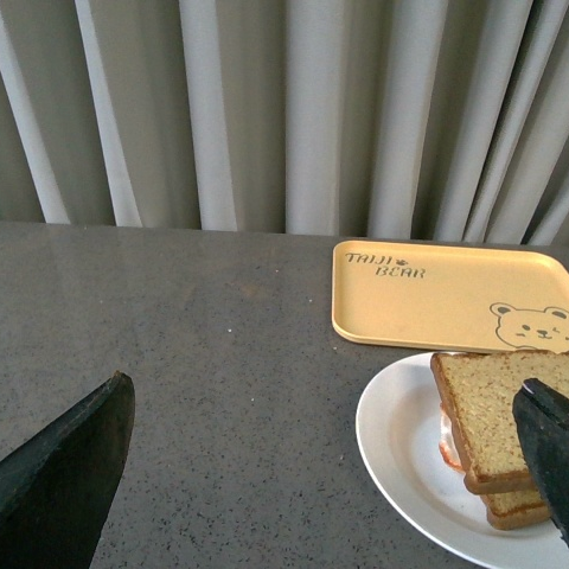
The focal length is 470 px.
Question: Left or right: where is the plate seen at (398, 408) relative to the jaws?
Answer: Going by the photo, right.

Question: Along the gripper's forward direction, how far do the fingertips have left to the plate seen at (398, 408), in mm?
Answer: About 219 millimetres along the axis.

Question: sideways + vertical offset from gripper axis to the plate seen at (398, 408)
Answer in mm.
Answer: You'd move 94 millimetres right and 217 millimetres down.

